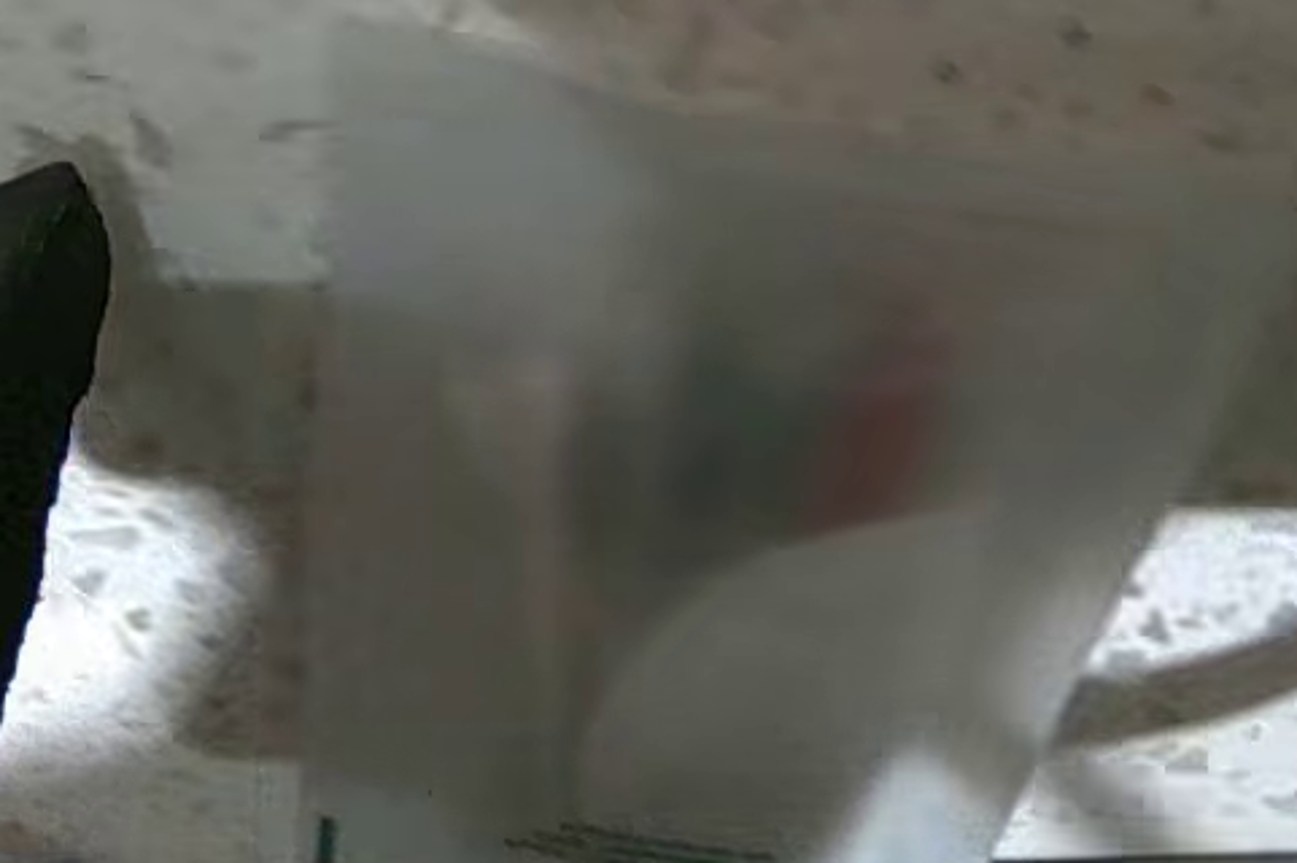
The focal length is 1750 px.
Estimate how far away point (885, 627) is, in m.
0.145
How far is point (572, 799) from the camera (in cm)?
16.0
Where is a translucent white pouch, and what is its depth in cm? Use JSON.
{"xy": [777, 384], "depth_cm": 13.3}
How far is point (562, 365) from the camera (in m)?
0.133
